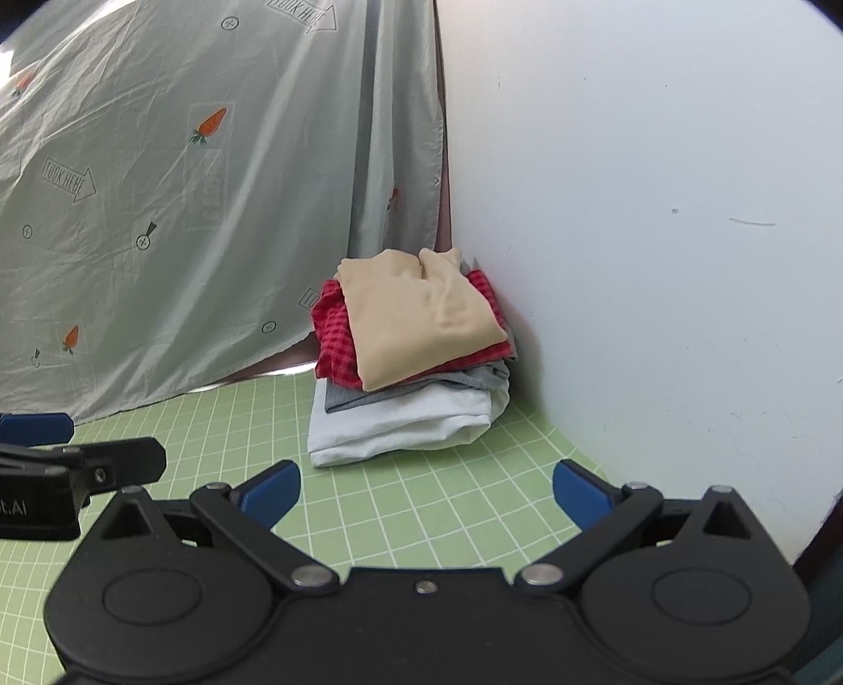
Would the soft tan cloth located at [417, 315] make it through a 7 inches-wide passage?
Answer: Yes.
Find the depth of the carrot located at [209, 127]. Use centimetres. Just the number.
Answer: 46.6
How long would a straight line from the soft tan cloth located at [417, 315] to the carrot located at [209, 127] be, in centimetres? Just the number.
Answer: 46.8
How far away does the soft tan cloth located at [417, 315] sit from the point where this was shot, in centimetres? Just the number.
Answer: 43.3
